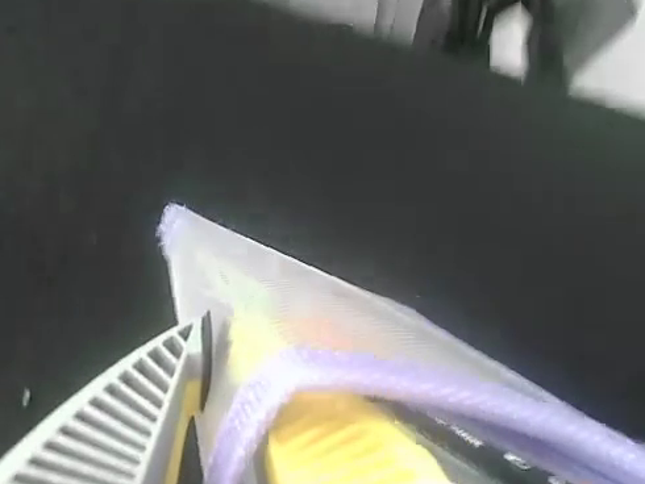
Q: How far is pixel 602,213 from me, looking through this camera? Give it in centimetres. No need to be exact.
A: 48 centimetres or so.
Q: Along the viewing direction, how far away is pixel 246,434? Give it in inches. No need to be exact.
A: The camera is 4 inches from pixel 246,434.
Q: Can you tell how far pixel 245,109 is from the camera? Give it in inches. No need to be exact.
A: I'd say 17 inches.
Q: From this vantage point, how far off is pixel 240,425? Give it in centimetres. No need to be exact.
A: Approximately 9 centimetres.
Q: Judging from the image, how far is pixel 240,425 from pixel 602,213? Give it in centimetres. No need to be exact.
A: That's roughly 46 centimetres.
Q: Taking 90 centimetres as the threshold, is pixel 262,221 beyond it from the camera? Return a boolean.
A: False
